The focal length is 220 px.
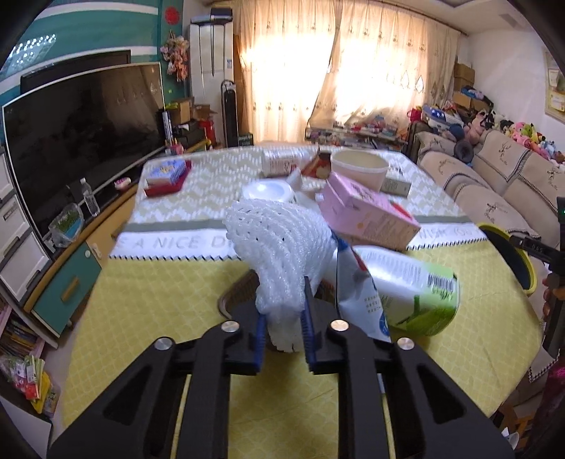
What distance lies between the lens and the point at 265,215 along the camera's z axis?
0.123m

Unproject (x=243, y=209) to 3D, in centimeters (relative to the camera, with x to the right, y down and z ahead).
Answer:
(-2.2, -1.4, 13.0)

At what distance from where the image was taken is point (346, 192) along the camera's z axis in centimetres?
18.0

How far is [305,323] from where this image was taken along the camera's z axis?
0.267 feet

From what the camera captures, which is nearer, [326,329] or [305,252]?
[326,329]

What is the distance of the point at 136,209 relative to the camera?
0.980 feet

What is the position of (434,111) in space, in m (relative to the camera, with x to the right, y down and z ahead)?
(1.618, -1.272, 1.586)

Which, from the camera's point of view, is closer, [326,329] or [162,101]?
[326,329]

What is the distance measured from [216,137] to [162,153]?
2.673 feet

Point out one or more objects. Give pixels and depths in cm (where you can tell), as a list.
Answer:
- white foam net sleeve (282, 247)
- green-white container (417, 293): 12.9 cm
- white lid (267, 190): 22.8 cm
- brown woven mat (240, 293): 16.6 cm
- box (165, 180): 32.8 cm
- TV (81, 134)

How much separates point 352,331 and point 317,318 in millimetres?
17

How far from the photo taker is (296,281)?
0.322ft

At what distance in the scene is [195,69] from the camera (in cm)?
173.3

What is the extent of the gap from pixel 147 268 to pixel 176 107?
1.931 m

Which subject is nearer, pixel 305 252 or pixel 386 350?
pixel 386 350

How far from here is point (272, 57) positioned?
79.85 inches

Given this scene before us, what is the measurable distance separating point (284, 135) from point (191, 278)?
280.1 centimetres

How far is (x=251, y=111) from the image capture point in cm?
250.6
